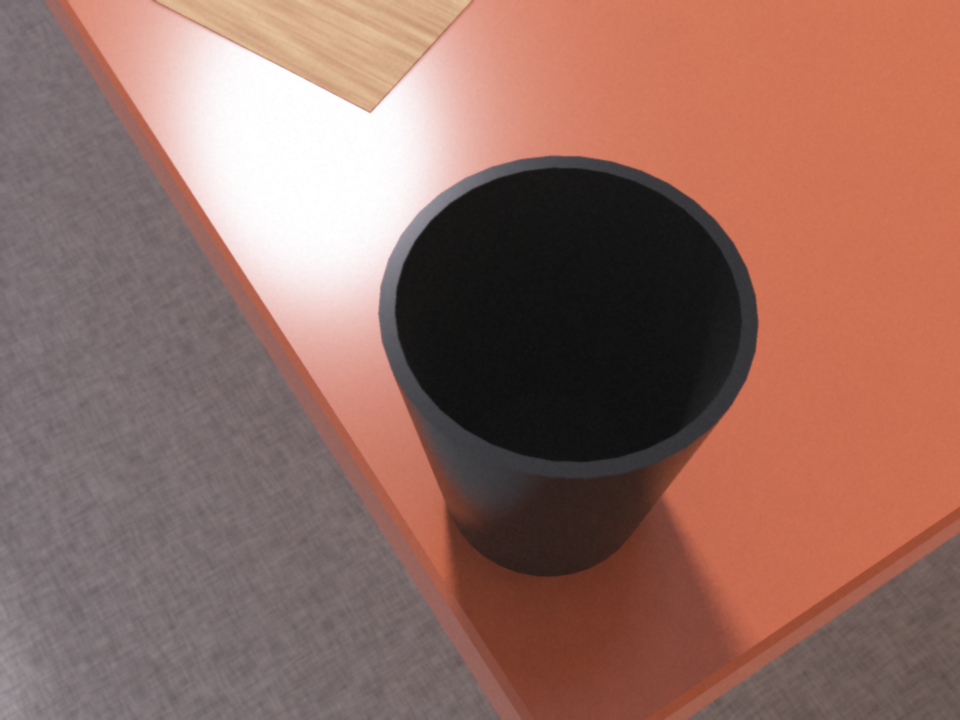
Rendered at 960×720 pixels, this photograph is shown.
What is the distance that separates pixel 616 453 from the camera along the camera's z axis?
0.287m

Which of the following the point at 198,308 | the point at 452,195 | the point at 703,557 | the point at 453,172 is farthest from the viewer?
the point at 198,308

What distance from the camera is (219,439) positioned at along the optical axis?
1031 millimetres

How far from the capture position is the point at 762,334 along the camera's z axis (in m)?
0.308

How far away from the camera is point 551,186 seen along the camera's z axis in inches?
9.42

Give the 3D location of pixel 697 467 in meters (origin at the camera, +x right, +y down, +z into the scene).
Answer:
(0.052, 0.026, 0.290)

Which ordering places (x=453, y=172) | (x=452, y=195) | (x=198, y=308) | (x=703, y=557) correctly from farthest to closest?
(x=198, y=308)
(x=453, y=172)
(x=703, y=557)
(x=452, y=195)

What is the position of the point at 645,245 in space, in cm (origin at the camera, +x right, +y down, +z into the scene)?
(3.3, -2.3, 24.5)

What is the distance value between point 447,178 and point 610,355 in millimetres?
84

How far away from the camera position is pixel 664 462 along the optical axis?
207mm

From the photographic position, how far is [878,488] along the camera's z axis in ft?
0.943

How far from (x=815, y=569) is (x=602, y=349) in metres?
0.070

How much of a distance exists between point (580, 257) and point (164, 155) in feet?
0.461

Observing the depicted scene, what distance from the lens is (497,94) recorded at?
0.347m

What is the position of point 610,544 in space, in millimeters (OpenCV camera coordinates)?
(28, 40, 260)

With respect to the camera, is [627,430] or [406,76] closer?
[627,430]

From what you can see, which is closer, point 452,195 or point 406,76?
point 452,195

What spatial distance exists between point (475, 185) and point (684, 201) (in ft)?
0.132

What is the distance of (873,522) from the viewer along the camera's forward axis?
0.283 m

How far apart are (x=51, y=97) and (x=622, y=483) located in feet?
3.748

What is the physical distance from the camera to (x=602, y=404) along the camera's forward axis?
0.290 meters

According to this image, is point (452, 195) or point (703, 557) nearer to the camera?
point (452, 195)

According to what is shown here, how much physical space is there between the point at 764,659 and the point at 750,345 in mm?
101
